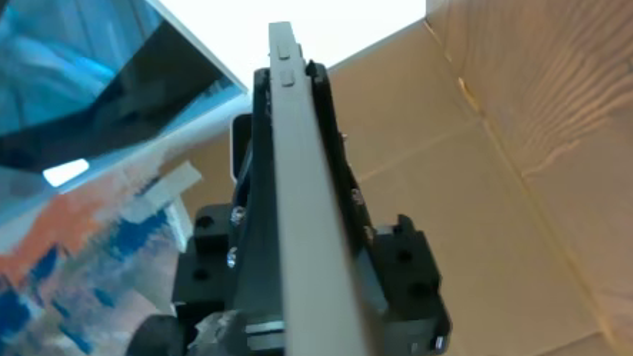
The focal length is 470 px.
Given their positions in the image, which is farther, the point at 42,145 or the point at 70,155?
the point at 70,155

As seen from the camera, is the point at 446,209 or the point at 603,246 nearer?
the point at 603,246

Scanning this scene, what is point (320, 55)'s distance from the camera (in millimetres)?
844

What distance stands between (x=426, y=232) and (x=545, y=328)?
234mm

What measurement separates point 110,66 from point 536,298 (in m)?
0.74

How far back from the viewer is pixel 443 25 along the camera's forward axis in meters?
0.78

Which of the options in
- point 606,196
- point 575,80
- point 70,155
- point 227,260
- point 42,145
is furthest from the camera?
point 70,155

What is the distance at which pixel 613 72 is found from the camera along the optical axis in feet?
1.29

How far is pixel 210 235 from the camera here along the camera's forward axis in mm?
184

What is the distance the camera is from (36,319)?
0.81m

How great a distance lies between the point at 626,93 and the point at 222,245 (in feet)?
1.21

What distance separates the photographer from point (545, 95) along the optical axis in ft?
1.77

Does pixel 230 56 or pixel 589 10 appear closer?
pixel 589 10

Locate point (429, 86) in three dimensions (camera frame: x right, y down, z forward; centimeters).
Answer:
(20.3, -16.6, 85.3)

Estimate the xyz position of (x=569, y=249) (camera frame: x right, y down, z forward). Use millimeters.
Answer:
(386, 109, 733)

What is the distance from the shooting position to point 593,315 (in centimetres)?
74.5

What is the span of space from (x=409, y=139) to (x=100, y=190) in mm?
570

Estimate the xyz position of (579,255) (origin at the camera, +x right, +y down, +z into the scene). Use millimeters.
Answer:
(384, 113, 700)

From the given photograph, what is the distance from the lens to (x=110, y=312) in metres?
0.79

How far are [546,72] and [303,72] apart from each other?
457 mm

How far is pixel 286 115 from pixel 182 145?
0.78 m

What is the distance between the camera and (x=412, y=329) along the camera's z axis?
15.5cm

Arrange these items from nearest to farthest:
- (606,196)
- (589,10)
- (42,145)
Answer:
(589,10) → (606,196) → (42,145)
